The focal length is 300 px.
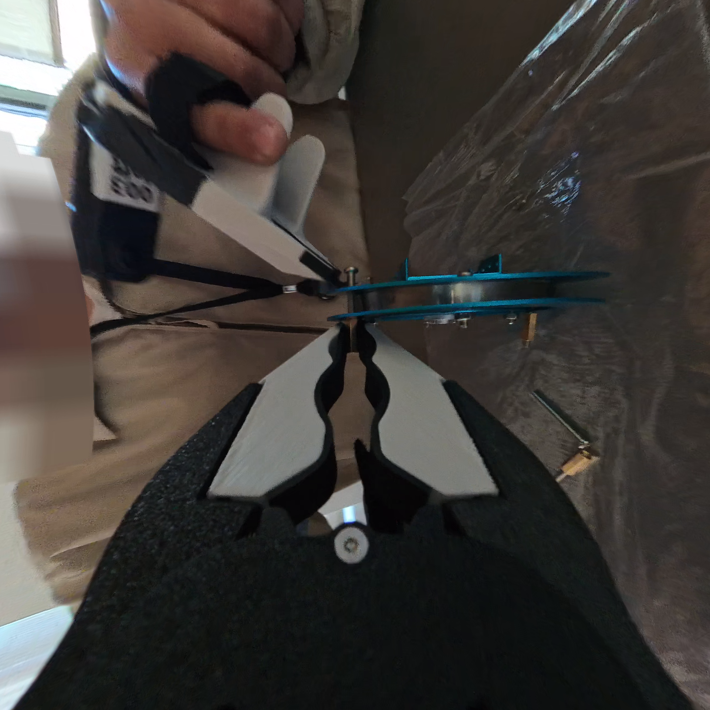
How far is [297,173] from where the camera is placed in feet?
0.506

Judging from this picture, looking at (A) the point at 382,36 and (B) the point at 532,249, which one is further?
(A) the point at 382,36

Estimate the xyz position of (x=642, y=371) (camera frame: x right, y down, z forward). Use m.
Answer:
(0.124, 0.007, 0.129)

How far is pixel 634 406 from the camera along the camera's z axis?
5.21 inches

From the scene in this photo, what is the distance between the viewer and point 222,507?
0.061 meters

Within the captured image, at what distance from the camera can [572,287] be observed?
14.7 cm

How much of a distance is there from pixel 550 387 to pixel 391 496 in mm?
138

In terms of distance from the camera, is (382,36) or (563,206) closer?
(563,206)

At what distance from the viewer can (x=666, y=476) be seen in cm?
12.5

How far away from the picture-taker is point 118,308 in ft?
0.917

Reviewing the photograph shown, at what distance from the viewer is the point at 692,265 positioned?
11.2cm

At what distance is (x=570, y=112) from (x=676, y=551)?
202 mm

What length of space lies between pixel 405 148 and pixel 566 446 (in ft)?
0.853

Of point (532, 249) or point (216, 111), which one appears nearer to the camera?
point (216, 111)

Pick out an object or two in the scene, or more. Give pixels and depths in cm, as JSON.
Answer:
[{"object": "brass standoff", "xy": [352, 340], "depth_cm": 13.7}]

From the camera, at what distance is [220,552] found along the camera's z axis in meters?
0.051

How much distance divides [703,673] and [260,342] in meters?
0.357

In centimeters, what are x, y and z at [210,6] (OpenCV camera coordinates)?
(-5.9, -14.1, 12.1)
